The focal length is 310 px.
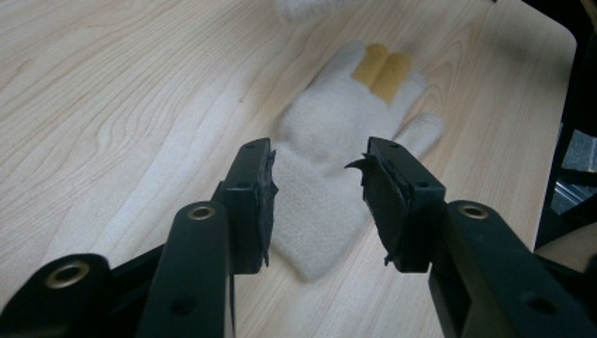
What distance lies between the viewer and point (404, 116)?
246mm

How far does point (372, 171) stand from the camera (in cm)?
10.4

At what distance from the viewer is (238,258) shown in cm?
8.4

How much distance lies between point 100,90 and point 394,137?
0.688ft

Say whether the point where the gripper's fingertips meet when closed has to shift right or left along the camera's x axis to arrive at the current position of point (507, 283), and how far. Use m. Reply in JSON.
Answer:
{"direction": "right", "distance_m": 0.027}

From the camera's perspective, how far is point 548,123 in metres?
0.286

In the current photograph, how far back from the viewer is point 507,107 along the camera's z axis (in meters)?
0.281

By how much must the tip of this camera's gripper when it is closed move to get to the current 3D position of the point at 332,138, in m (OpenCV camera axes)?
(0.011, -0.021, 0.079)

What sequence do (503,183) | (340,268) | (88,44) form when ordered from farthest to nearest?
(503,183), (88,44), (340,268)

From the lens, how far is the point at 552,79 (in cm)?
31.7

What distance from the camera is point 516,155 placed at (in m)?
0.258

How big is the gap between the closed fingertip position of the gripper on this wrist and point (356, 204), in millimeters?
91

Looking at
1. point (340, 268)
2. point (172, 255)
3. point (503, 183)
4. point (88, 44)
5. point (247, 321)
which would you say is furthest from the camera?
point (503, 183)

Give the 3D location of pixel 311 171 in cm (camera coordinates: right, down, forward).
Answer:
(0.8, 0.1, 18.6)

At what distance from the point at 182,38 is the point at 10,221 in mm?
159

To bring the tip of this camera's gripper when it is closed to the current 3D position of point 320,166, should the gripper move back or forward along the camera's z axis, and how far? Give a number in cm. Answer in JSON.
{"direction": "forward", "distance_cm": 7.6}

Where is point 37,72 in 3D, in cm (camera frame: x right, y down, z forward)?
(-16.9, -6.2, 19.5)

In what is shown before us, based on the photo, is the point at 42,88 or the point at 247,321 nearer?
the point at 247,321

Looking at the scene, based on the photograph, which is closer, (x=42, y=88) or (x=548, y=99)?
(x=42, y=88)

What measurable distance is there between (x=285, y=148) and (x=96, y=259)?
13.2 centimetres

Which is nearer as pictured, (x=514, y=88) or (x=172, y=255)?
(x=172, y=255)

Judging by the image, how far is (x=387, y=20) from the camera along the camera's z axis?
29.6 cm

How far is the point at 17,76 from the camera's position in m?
0.191

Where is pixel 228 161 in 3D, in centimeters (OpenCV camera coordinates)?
(-4.5, -0.5, 19.8)

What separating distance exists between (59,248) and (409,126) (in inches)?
9.41

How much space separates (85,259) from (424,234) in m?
0.079

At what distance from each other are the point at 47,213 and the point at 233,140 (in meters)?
0.109
